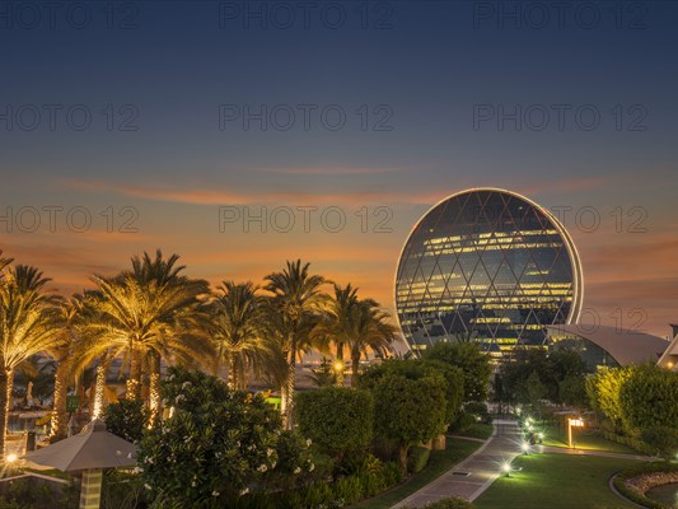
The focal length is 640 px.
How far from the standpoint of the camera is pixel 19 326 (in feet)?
108

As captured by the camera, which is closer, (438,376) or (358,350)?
(438,376)

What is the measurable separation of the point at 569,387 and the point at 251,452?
2145 inches

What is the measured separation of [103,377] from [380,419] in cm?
1731

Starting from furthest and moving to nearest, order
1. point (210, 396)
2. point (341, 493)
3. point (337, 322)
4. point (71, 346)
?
point (337, 322)
point (71, 346)
point (341, 493)
point (210, 396)

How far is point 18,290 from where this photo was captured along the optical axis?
3443cm

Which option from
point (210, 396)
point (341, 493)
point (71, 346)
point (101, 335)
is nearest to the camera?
point (210, 396)

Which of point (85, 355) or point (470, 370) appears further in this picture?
point (470, 370)

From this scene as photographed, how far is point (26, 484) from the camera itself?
19817 mm

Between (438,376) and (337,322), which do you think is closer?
(438,376)

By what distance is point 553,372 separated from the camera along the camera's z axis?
76318 millimetres

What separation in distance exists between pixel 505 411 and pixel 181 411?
66542mm

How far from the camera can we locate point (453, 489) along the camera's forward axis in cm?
2785

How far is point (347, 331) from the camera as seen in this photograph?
48339mm

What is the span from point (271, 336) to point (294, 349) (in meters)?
4.10

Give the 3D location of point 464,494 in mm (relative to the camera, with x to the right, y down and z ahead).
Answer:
(5279, 10057, 26618)

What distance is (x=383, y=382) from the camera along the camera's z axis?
109ft

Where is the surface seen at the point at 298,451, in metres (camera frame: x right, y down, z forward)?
(-1.31, 6.31, 20.40)

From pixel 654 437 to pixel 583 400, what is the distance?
30.9m

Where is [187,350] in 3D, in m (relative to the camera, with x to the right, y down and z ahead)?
(-7.95, 5.05, 33.43)

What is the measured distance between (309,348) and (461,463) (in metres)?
19.1

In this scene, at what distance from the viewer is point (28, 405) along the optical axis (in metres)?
70.3

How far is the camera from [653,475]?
31670 millimetres
